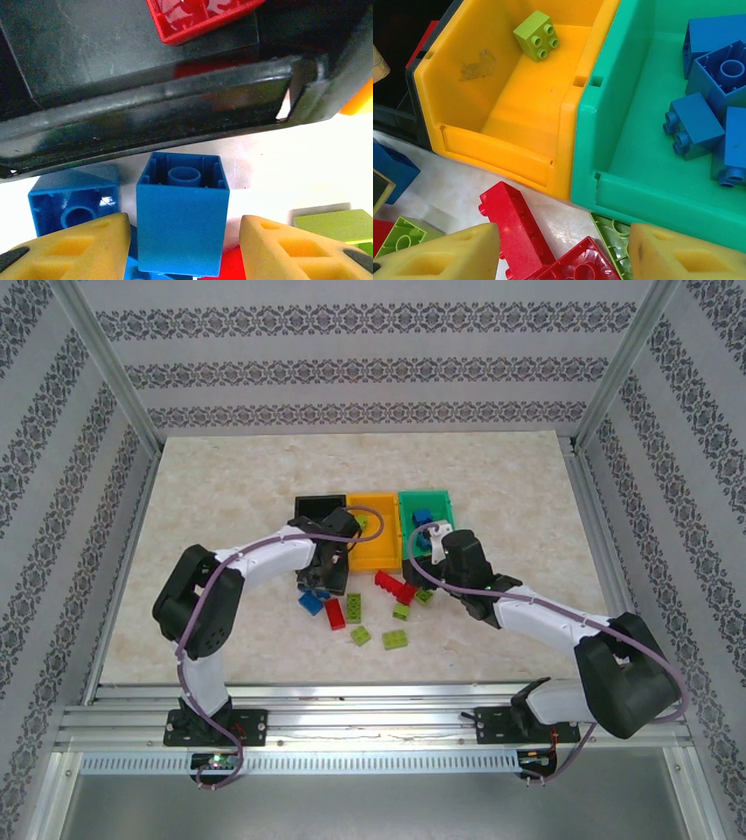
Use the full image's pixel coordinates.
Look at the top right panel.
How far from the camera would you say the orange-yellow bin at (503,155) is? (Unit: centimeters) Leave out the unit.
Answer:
18.0
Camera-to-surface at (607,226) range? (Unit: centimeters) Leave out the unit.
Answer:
16.2
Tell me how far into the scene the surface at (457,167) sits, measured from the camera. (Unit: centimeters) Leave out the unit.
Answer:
23.7
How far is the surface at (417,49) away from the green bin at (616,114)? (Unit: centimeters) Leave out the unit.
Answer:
22.5
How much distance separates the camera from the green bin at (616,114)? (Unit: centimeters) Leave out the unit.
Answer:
17.1
